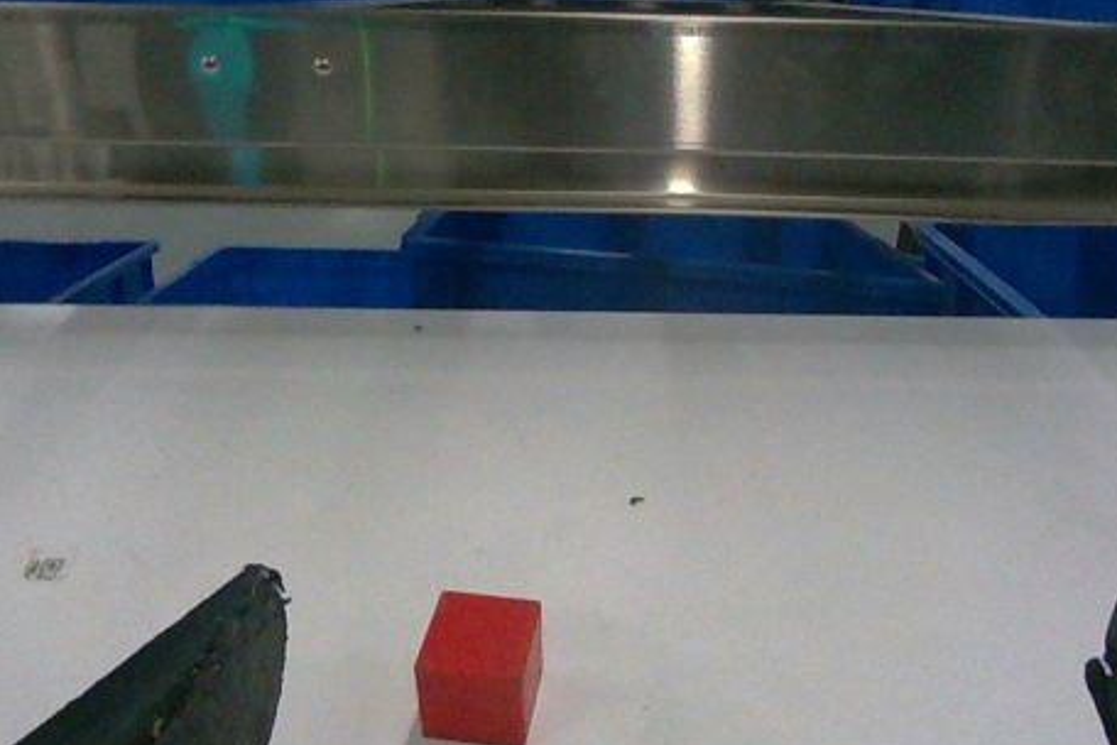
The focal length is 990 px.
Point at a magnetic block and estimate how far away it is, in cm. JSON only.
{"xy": [478, 660], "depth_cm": 31.3}
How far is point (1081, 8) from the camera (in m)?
0.927
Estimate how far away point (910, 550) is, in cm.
41.9
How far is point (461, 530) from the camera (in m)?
0.422
